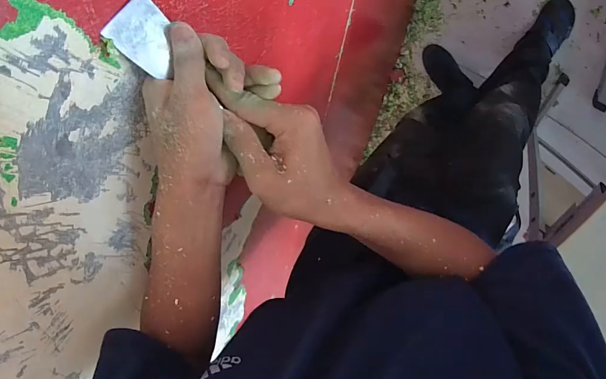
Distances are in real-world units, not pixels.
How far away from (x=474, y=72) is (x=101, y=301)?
1.237 metres

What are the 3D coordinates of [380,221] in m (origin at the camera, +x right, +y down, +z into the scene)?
(0.065, 0.026, 0.298)

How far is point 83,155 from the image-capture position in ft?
0.744

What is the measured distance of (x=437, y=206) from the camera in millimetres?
490

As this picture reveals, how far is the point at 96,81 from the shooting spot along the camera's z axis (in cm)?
21.0

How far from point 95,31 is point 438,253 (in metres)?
0.331

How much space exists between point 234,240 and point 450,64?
38.72 inches

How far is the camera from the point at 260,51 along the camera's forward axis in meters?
0.389

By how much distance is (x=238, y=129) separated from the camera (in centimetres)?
25.1

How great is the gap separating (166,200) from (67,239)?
9.0cm

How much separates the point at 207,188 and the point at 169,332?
0.162m

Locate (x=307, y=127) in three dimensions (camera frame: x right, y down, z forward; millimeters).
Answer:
(3, -43, 249)

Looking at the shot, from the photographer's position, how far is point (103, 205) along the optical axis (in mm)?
268

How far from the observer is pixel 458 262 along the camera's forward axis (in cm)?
32.5

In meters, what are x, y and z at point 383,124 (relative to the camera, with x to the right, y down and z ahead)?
(0.325, -0.263, 1.431)

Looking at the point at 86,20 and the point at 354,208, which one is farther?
the point at 354,208

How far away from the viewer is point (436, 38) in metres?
1.129

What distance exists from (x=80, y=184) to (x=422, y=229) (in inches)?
11.29

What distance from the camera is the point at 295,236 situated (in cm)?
97.6
